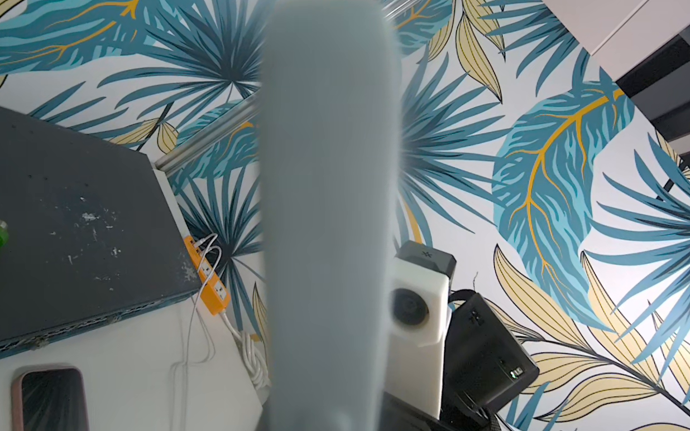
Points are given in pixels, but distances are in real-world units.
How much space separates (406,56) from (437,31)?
0.293 feet

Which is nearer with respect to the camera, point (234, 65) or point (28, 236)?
point (28, 236)

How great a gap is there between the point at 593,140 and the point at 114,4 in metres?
0.89

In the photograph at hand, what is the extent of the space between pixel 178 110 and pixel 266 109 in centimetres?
81.9

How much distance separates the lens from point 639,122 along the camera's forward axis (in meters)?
0.78

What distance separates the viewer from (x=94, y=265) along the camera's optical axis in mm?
475

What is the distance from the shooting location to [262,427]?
7.4cm

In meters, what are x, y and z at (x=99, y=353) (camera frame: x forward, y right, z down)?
(0.477, -0.318, 0.165)

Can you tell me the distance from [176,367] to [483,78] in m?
0.80

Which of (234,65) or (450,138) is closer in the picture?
(234,65)

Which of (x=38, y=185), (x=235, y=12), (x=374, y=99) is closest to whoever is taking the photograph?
(x=374, y=99)

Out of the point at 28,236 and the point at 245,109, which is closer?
the point at 28,236

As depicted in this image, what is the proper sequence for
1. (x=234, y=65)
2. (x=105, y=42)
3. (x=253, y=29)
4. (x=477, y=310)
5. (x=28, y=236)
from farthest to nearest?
(x=234, y=65) → (x=253, y=29) → (x=105, y=42) → (x=28, y=236) → (x=477, y=310)

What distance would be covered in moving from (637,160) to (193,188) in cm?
95.2

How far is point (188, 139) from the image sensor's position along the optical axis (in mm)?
887

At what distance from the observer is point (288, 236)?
5.7 centimetres

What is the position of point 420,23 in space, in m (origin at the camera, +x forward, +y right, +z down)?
(0.859, 0.175, -0.427)

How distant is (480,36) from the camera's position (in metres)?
0.84

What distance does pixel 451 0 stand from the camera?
0.85 m

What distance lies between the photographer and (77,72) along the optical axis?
53.1 centimetres

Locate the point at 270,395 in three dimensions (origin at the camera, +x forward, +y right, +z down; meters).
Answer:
(0.068, -0.013, 0.029)

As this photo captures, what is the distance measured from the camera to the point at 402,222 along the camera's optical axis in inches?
32.78

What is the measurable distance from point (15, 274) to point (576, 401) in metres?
0.90
